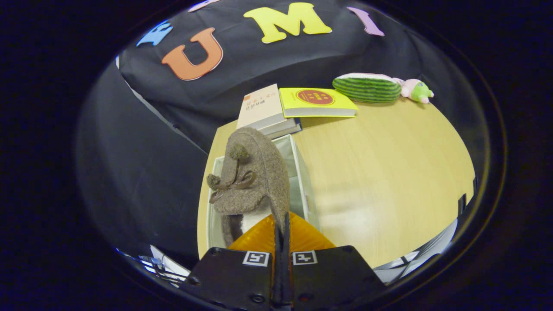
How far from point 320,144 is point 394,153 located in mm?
246

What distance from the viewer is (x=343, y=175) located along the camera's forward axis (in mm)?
339

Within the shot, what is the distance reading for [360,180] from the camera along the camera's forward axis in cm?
31.1

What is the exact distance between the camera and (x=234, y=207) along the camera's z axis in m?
0.129

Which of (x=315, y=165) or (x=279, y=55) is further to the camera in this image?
(x=279, y=55)

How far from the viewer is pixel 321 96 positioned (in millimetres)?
460

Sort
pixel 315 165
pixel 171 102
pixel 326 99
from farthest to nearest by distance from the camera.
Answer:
pixel 171 102 > pixel 326 99 > pixel 315 165

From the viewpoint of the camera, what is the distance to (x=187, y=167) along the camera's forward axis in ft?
2.542

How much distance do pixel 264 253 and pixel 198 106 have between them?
858mm

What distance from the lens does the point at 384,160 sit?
31.2cm

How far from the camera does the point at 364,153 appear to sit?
0.351 metres

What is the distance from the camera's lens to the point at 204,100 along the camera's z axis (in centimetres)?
63.7

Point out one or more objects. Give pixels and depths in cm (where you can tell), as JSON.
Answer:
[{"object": "watermelon plush", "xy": [367, 87], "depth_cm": 37.7}, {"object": "yellow book", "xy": [315, 103], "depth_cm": 42.4}, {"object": "open white storage box", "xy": [300, 172]}, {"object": "wooden table", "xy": [389, 172], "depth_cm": 28.6}, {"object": "pink-green plush toy", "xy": [417, 90]}, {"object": "brown felt shoe", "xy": [255, 177]}]

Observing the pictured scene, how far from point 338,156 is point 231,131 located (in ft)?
1.640

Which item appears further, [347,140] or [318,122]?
[318,122]

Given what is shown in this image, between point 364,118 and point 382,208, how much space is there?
1.176ft

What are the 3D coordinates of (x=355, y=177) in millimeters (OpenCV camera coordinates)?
(196, 63, 321)

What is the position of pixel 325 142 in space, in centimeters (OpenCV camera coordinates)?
(14.3, -5.3, 42.5)
